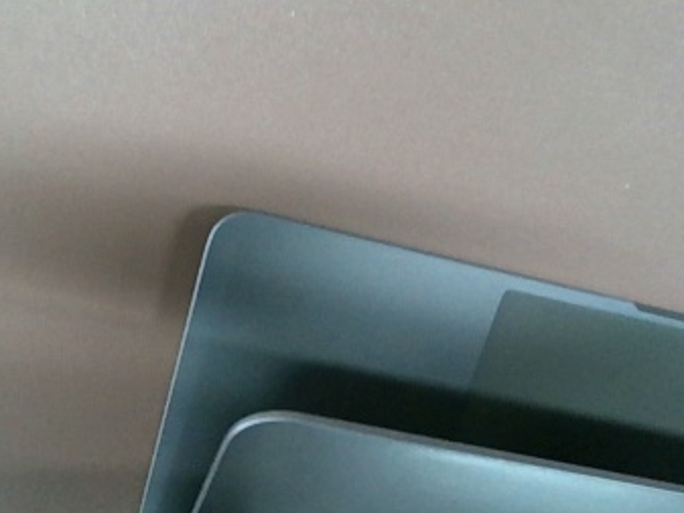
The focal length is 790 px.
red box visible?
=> no
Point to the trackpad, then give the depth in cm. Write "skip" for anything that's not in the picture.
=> column 672, row 398, 25.1cm
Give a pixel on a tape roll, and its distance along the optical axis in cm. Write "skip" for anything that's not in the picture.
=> skip
